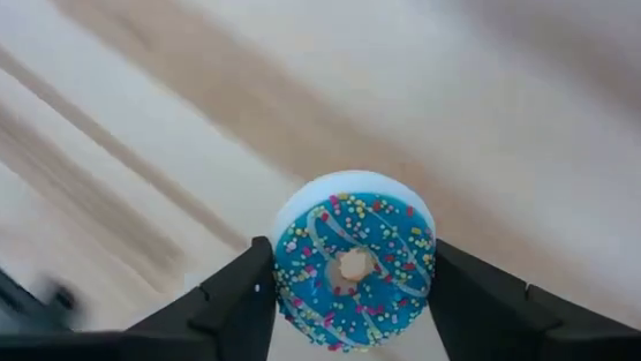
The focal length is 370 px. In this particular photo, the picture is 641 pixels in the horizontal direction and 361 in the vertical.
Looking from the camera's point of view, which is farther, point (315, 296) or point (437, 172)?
point (437, 172)

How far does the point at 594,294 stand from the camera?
5.20 inches

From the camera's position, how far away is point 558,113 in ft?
0.428

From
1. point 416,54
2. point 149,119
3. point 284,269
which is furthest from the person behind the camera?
point 149,119

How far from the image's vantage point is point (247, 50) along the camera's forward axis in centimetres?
15.2

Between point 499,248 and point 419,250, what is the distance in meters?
0.063

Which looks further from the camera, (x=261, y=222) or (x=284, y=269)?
(x=261, y=222)

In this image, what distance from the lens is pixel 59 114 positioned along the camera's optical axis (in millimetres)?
174

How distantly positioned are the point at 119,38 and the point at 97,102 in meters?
0.030

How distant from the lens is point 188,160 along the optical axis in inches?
6.35

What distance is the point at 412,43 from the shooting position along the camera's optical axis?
139 mm

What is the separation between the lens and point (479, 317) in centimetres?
7.6

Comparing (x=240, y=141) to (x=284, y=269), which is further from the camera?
(x=240, y=141)

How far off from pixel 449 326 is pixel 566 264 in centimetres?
7.3

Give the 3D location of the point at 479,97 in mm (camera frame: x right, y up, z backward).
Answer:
(57, 30, -135)

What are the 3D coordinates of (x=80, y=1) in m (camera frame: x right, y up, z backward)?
(-0.109, 0.081, -0.167)

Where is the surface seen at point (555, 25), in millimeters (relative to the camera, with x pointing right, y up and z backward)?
(80, 53, -129)

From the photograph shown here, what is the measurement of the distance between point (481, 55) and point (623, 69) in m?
0.045

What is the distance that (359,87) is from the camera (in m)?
0.144

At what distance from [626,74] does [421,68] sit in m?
0.066

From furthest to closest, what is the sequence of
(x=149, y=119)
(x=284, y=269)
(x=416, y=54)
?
(x=149, y=119), (x=416, y=54), (x=284, y=269)

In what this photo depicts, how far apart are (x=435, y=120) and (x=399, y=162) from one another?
2.0cm

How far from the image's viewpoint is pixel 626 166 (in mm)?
127
